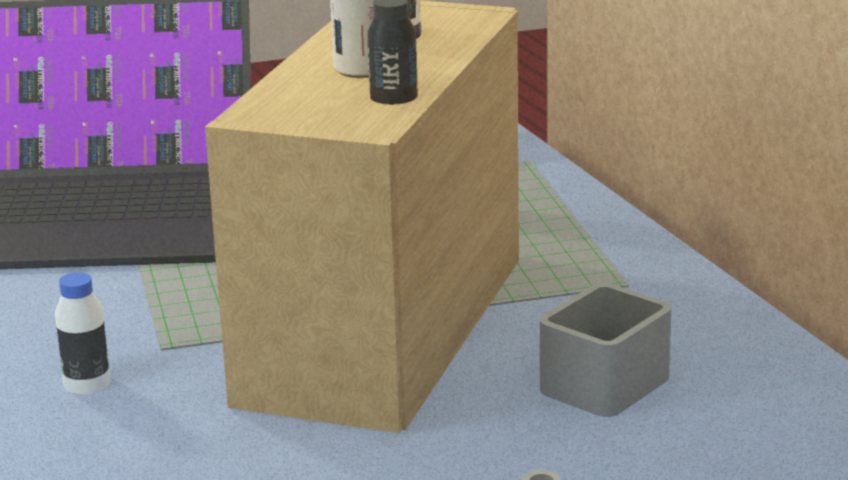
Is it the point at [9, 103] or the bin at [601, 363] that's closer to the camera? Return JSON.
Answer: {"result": "bin at [601, 363]"}
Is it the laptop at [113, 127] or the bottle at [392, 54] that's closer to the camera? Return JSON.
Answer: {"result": "bottle"}
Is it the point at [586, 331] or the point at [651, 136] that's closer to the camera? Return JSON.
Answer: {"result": "point at [586, 331]"}
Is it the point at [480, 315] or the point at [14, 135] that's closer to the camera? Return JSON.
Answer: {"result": "point at [480, 315]"}
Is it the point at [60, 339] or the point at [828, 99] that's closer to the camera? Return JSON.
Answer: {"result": "point at [60, 339]"}
